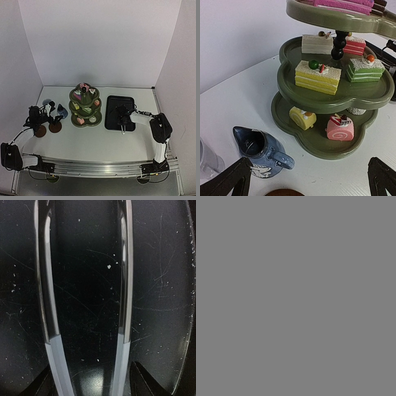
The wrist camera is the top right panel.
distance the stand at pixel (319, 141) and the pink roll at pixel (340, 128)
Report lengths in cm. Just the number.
5.9
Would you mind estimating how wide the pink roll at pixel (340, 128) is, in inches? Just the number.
2.2
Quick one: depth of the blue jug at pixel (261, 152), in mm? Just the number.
198
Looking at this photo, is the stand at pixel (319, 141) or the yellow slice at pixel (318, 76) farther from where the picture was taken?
stand
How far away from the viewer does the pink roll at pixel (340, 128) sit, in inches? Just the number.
10.5
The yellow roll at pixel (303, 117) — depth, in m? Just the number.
0.286
